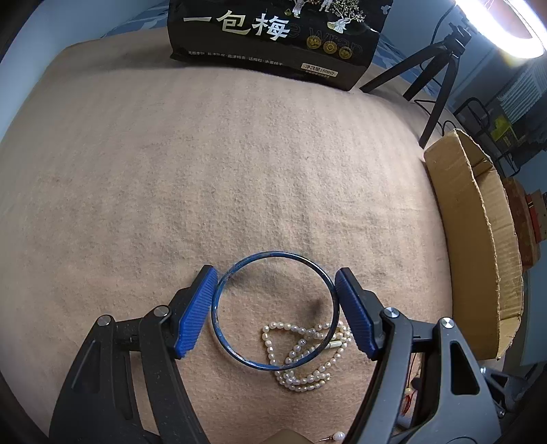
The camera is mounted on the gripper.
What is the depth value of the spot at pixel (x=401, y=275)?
145 mm
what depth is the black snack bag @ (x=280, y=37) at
162 mm
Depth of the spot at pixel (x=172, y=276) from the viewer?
109 mm
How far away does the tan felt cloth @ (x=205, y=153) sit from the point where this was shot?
144 mm
